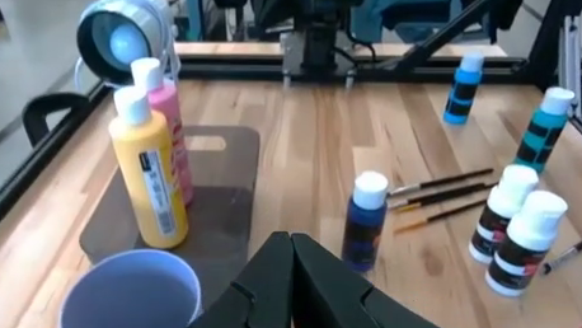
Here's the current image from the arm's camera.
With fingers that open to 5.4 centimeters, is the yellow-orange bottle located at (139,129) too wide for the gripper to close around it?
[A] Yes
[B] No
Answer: B
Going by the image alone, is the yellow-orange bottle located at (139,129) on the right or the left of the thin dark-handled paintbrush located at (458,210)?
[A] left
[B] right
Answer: A
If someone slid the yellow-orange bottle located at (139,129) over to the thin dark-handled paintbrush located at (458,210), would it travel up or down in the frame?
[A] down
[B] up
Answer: A
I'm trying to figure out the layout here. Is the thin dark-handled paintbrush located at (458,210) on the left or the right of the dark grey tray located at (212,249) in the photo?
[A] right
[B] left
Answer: A
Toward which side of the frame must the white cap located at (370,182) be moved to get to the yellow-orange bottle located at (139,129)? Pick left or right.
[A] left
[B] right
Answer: A
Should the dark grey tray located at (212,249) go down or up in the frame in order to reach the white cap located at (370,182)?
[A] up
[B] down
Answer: A
